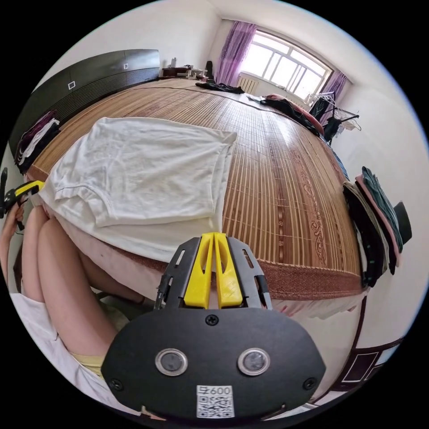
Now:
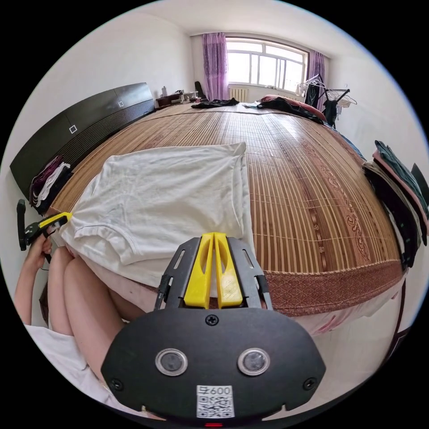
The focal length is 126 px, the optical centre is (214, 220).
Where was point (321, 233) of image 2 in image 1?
[284, 229]
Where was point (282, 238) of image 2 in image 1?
[247, 226]
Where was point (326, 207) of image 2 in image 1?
[294, 209]
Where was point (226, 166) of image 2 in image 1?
[213, 150]
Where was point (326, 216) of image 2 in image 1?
[292, 217]
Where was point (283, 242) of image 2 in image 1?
[247, 229]
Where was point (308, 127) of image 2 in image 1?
[303, 134]
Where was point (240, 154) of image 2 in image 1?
[229, 143]
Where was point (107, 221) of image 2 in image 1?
[89, 182]
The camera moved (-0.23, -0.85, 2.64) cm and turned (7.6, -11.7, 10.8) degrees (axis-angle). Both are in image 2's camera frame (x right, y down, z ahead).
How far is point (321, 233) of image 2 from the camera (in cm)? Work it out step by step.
In image 1: (284, 229)
Lens distortion: too large to triangulate
Depth by eye ≈ 23.1 cm
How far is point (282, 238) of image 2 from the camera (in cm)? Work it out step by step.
In image 1: (247, 226)
Lens distortion: too large to triangulate
Depth by eye ≈ 24.2 cm
